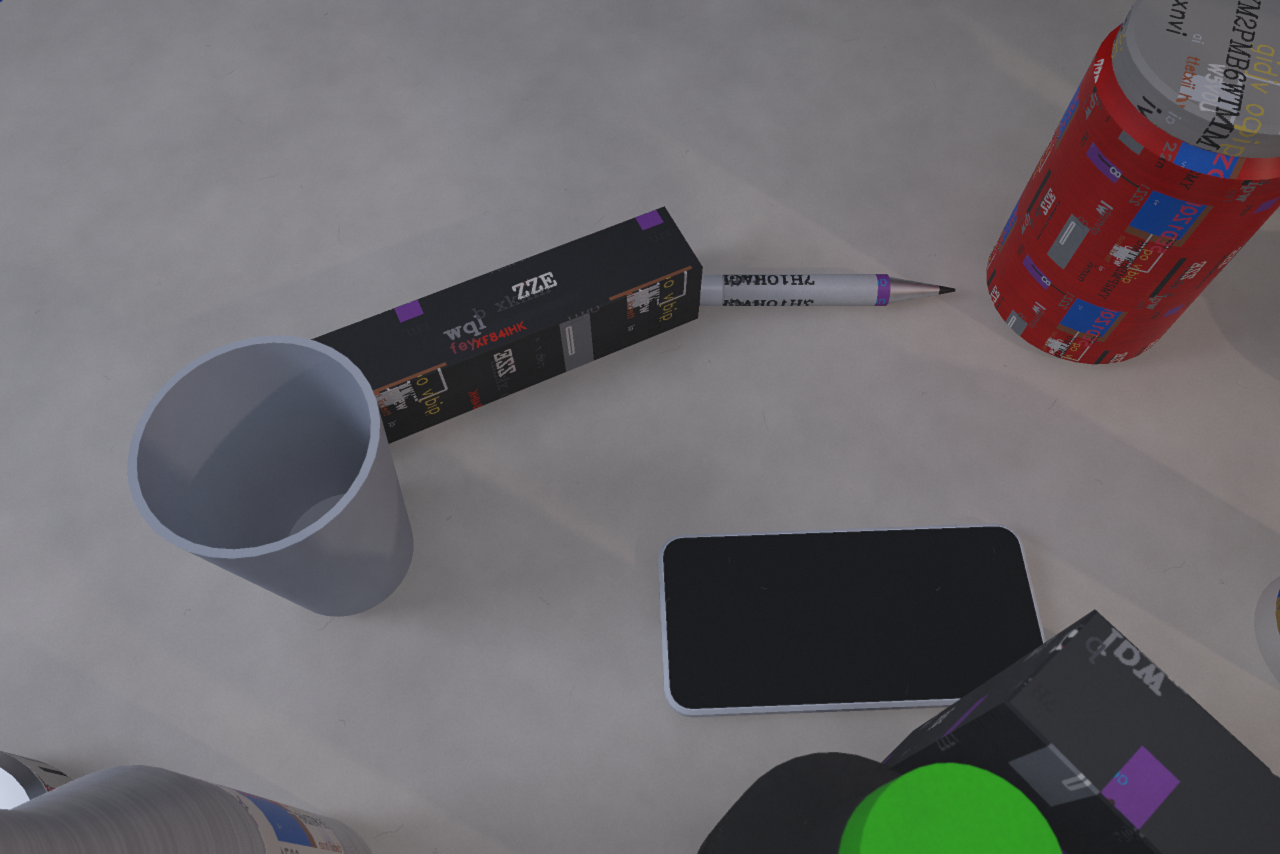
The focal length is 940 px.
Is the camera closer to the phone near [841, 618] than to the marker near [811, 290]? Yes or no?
yes
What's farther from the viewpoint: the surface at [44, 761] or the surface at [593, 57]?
the surface at [593, 57]
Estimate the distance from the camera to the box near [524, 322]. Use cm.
roughly 40.5 cm
